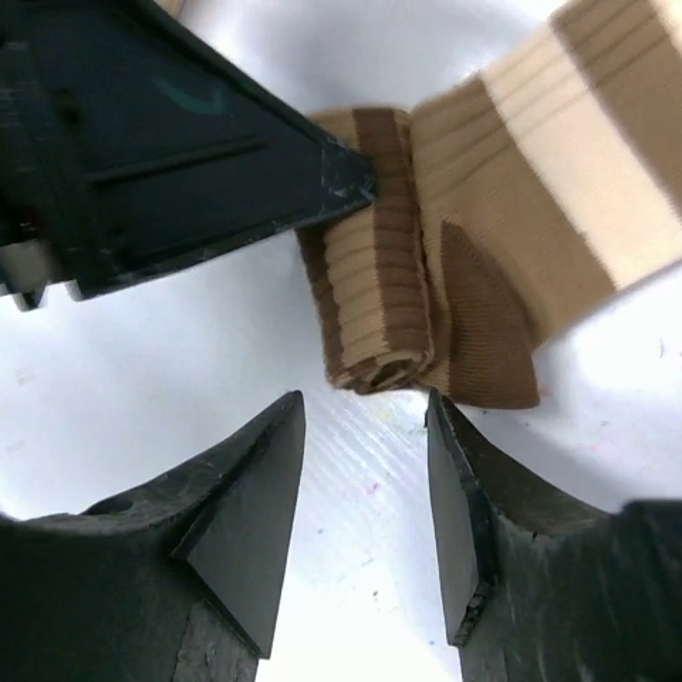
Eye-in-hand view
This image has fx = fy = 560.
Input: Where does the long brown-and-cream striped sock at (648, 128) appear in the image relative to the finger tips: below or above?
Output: Above
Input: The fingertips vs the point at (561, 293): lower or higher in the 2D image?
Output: Lower
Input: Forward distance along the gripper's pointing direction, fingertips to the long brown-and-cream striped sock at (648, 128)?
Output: 5.4 cm
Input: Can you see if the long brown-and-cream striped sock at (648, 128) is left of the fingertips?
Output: No
